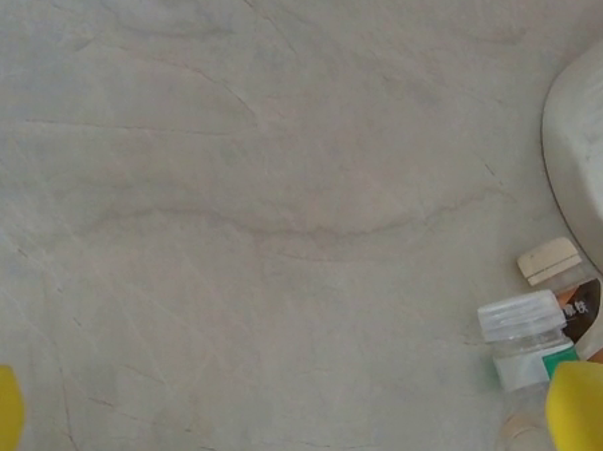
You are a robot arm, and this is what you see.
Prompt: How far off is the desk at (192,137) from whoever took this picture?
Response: 10.8 in

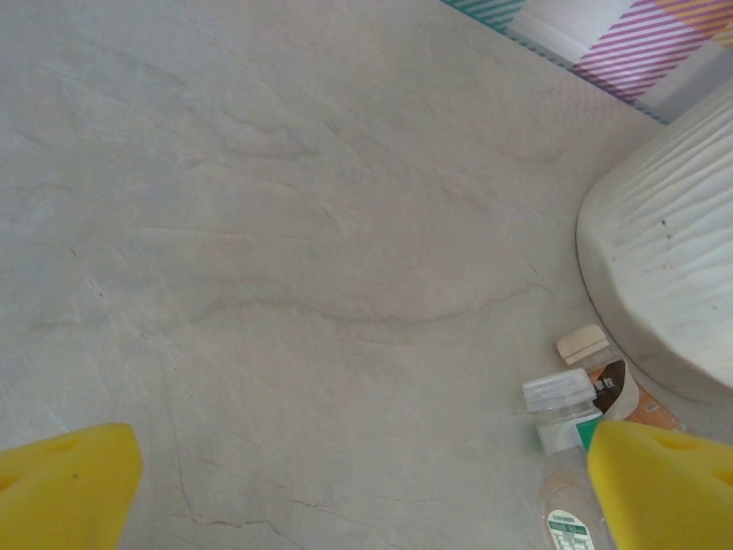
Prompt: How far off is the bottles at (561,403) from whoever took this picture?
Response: 10.7 in

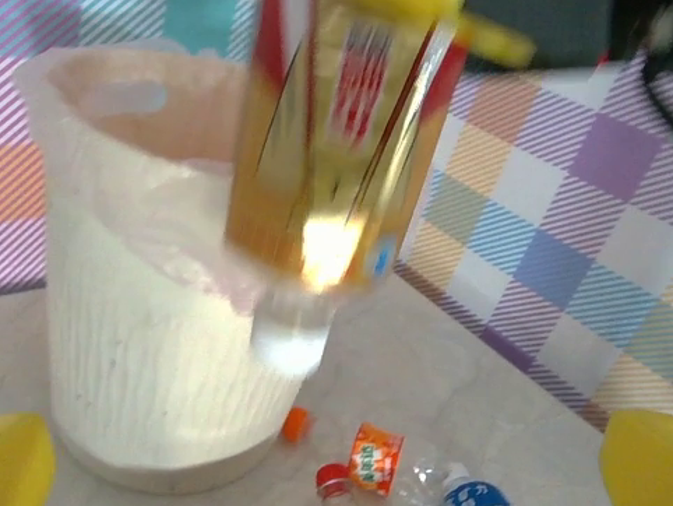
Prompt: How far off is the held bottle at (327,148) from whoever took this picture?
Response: 6.5 in

